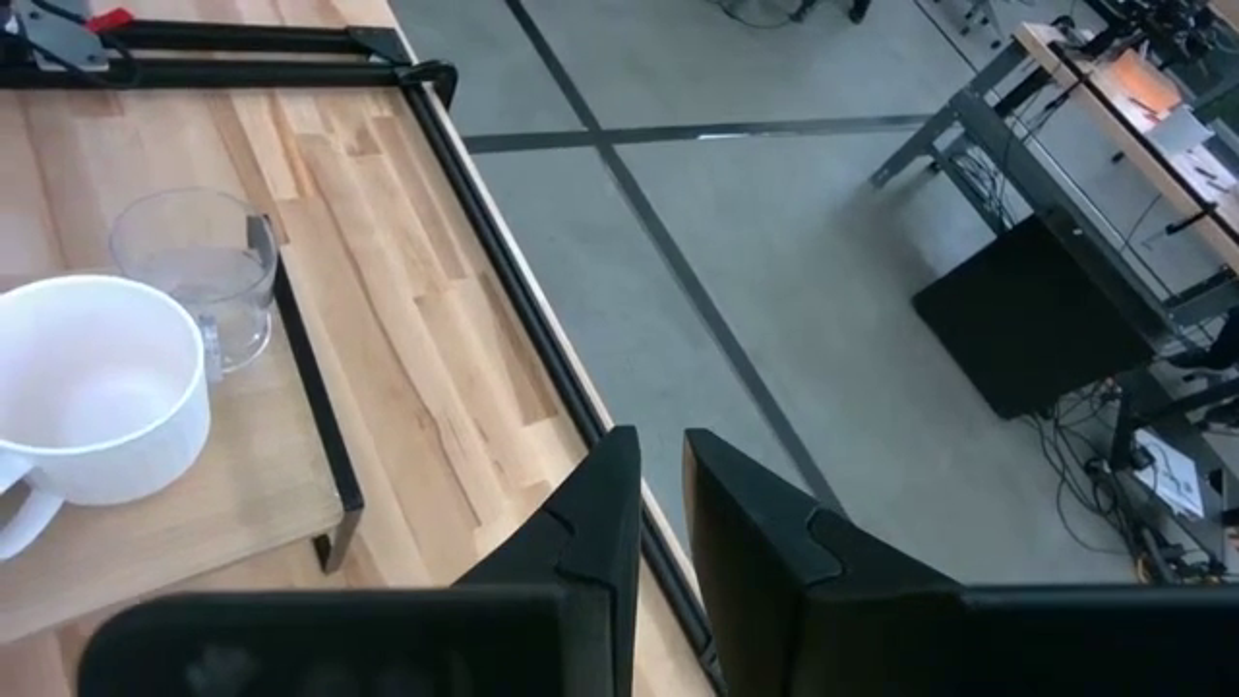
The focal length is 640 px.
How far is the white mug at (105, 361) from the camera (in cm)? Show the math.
True span ≈ 11.0 cm
Edge pixels: (105, 277), (105, 504)
Apparent span = 504 - 277 = 227 px
Depth = focal length * true span / apparent span = 640 * 11.0 / 227 = 31.0 cm
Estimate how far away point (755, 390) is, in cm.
194.4
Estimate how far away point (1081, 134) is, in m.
2.86
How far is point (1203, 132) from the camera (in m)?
2.23
